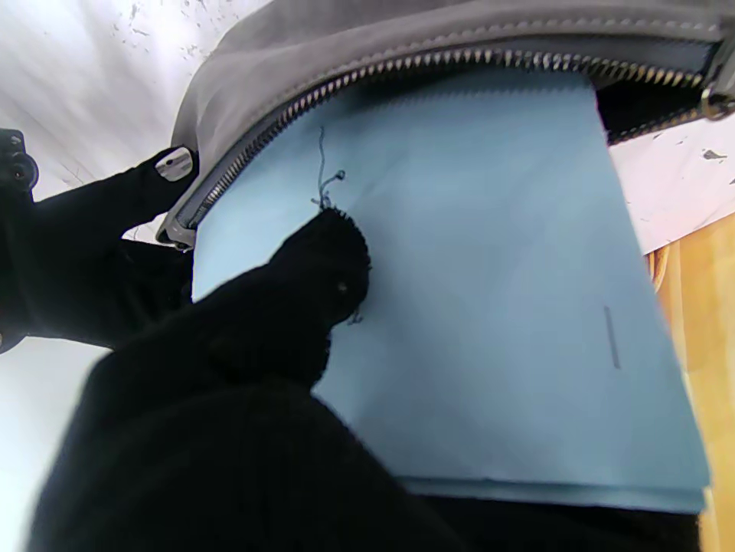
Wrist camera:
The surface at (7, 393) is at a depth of 70.0 centimeters.
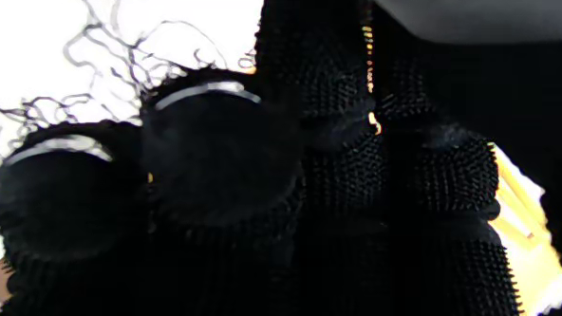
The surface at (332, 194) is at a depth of 9.1 centimeters.
